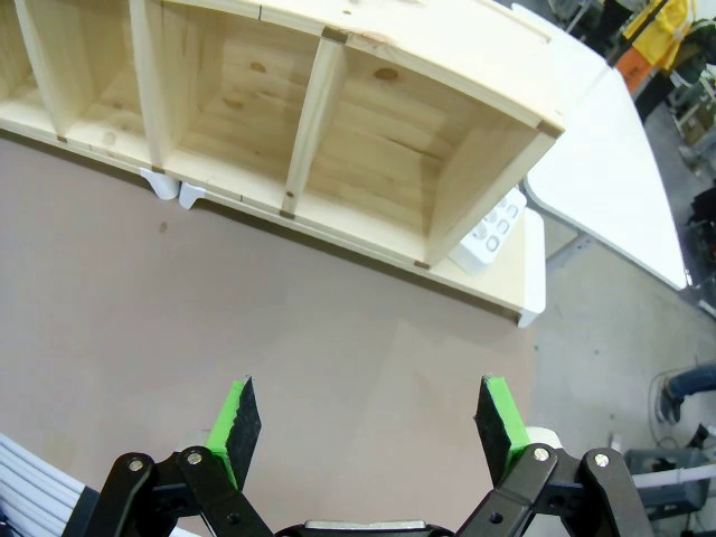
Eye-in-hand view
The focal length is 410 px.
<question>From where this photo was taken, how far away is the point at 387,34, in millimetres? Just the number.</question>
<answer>280</answer>
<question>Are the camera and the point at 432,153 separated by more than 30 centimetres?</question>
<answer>Yes.</answer>
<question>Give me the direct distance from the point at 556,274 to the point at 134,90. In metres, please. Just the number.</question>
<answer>1.992</answer>
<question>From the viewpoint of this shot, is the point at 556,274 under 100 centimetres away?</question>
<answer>No.</answer>
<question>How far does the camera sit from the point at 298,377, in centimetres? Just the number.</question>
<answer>49.1</answer>
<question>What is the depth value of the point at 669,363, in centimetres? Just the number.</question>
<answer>198.0</answer>
